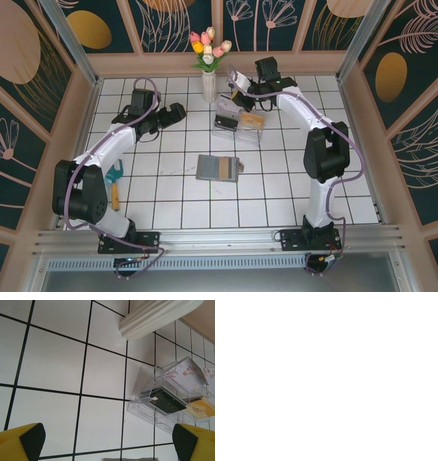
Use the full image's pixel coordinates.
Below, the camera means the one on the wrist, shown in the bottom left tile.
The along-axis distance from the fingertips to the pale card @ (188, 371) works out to 159 millimetres.
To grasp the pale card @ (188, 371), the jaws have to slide right.
